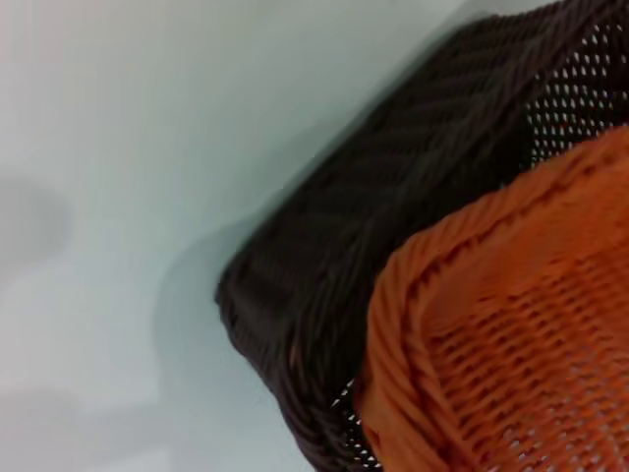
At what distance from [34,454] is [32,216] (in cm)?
10.3

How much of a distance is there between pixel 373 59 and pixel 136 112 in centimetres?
13.7

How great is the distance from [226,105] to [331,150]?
0.237 ft

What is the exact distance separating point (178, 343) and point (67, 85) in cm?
12.8

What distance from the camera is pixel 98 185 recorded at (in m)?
0.232

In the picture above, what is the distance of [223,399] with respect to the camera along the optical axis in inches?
12.49

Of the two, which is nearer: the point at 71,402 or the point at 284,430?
the point at 71,402

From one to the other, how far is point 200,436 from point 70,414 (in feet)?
0.259

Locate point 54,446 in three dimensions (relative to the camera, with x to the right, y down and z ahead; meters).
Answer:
(-0.113, 0.089, 0.254)

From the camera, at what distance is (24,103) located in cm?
20.5

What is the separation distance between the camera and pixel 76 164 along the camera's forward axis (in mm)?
223

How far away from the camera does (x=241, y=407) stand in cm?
32.9

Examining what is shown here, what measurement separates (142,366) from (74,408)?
0.108 feet

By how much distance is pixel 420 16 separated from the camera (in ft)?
1.081

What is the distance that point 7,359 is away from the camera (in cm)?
22.8

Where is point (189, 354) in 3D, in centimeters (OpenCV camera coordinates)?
(-6.4, 5.7, 29.0)

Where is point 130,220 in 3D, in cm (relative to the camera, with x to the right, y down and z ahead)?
(-7.9, -0.7, 24.6)

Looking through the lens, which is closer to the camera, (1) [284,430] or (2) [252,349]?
(2) [252,349]

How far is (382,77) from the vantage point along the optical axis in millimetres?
325

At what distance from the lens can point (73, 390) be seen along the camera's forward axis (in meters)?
0.252
